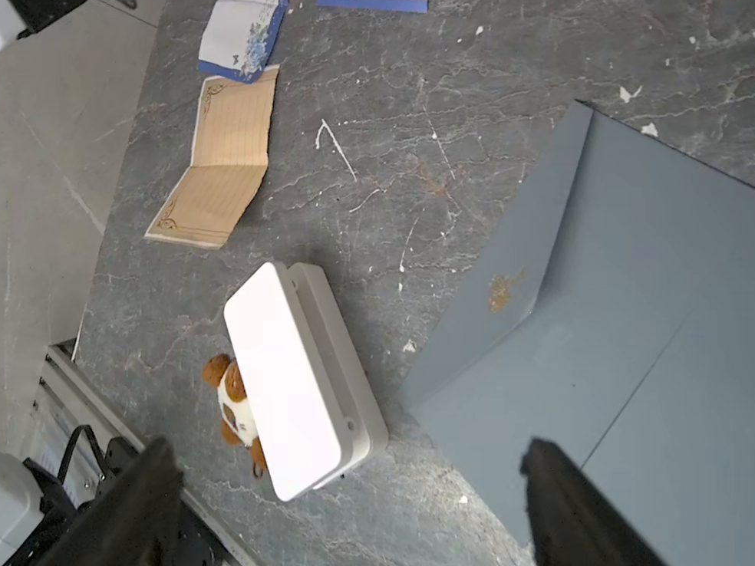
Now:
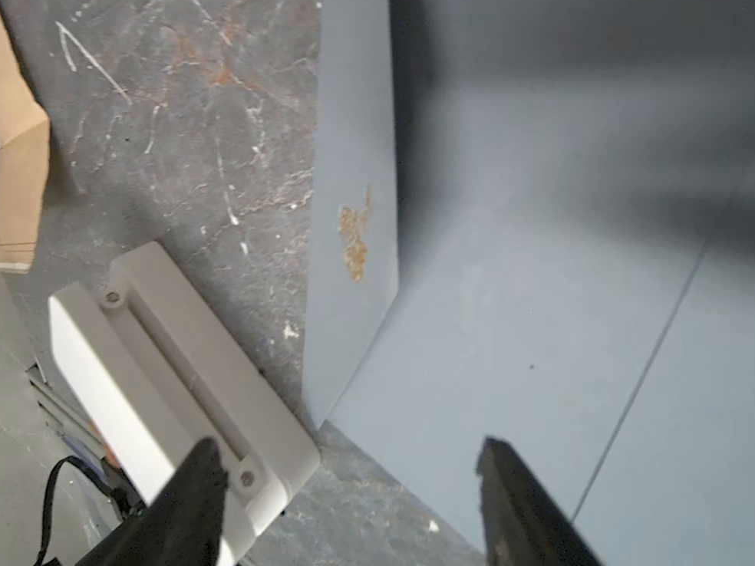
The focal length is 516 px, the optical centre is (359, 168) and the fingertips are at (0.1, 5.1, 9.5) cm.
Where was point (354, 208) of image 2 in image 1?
[507, 277]
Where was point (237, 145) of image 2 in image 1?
[429, 228]
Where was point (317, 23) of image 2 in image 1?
[515, 188]
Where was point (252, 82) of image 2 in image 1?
[459, 200]
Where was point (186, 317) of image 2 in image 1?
[331, 318]
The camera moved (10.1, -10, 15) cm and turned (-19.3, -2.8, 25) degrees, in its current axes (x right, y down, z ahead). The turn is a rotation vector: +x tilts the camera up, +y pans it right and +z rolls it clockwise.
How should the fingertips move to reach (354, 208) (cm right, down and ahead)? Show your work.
Match in image 1: (507, 277)
Lens distortion: small
Corrected for the turn = (507, 277) rotated by (19.3, 2.8, -25) degrees = (530, 27)
Parallax in y = 27 - 208 = -181 px
Pixels from centre = 27 - 168 = -141 px
Depth = (focal length * move down - pixels from centre * move ahead) / parallax = (516 * (-10) - (-141) * 15) / (-181) = (-5160 - (-2115)) / (-181) = -3045 / (-181) = 16.8 cm
Right of the camera = (x - centre x) * depth / focal length = (354 - 359) * 16.8 / 516 = -0.2 cm
Down from the camera = (y - centre y) * depth / focal length = (208 - 168) * 16.8 / 516 = 1.3 cm
From the fingertips = (right, down, depth) - fingertips = (-0.2, 1.3, 16.8) - (0.1, 5.1, 9.5) = (-0.3, -3.8, 7.3) cm
Would the fingertips close on that exact spot? no
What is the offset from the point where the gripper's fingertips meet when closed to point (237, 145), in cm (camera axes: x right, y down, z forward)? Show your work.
Match in image 1: (429, 228)
Lens distortion: small
Corrected for the turn = (429, 228) rotated by (19.3, 2.8, -25) degrees = (438, 15)
Parallax in x = 438 - 237 = 201 px
Pixels from centre = 438 - 359 = 79 px
Depth = (focal length * move right - pixels from centre * move ahead) / parallax = (516 * 10.1 - 79 * 15) / 201 = (5211.6 - 1185) / 201 = 4026.6 / 201 = 20.0 cm
Right of the camera = (x - centre x) * depth / focal length = (237 - 359) * 20.0 / 516 = -4.7 cm
Down from the camera = (y - centre y) * depth / focal length = (145 - 168) * 20.0 / 516 = -0.9 cm
From the fingertips = (right, down, depth) - fingertips = (-4.7, -0.9, 20.0) - (0.1, 5.1, 9.5) = (-4.8, -6.0, 10.5) cm
Would the fingertips close on that exact spot? no
